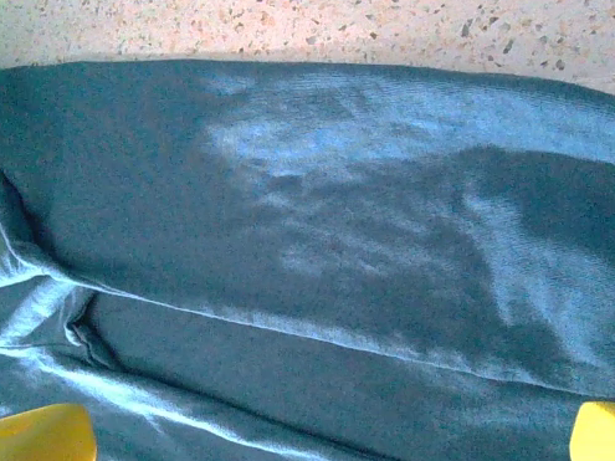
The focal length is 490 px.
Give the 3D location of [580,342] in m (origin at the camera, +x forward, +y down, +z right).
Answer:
(0.153, 0.036, 0.089)

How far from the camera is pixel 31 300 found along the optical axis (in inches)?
11.24

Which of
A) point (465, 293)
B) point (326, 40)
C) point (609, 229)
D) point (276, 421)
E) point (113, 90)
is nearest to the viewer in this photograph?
point (609, 229)

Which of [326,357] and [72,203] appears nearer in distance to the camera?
[326,357]

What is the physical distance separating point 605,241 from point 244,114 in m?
0.150

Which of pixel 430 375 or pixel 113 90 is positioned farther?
pixel 113 90

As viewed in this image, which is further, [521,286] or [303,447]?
[303,447]

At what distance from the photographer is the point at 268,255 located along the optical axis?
0.216 m

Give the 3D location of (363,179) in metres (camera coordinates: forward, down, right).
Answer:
(0.190, -0.020, 0.022)

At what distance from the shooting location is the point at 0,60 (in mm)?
312

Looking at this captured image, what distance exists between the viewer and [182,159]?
0.238 meters

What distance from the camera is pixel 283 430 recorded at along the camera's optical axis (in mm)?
216

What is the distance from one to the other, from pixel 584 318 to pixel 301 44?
14.8 cm

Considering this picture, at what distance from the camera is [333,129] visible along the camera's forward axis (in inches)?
7.72

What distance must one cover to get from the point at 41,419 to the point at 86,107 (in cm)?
21.7

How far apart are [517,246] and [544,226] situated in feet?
0.036

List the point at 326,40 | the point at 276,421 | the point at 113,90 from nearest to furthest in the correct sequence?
the point at 326,40 → the point at 276,421 → the point at 113,90

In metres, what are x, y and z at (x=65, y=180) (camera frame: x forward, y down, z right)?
(0.269, -0.027, -0.132)

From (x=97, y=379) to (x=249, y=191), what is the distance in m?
0.146

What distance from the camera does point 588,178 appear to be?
14.9cm

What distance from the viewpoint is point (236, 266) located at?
0.226 meters

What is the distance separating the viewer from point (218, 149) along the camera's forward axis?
0.227 meters

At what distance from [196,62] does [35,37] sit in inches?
5.16
